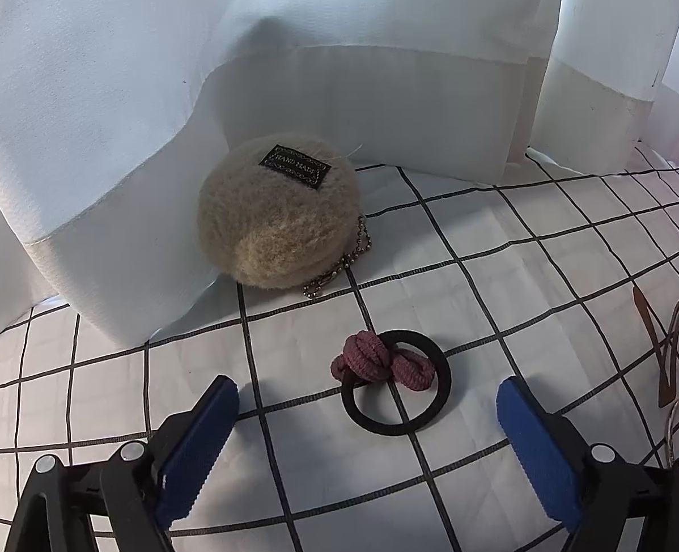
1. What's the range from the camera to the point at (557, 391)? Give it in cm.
10.7 cm.
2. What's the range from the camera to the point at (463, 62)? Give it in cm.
13.8 cm.
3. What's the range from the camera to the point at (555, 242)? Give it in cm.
15.1 cm.
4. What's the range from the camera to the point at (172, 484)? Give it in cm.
6.5 cm.
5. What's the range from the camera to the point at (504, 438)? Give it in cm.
10.0 cm.
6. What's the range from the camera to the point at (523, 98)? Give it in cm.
15.8 cm.
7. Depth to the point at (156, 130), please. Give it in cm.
9.6 cm.
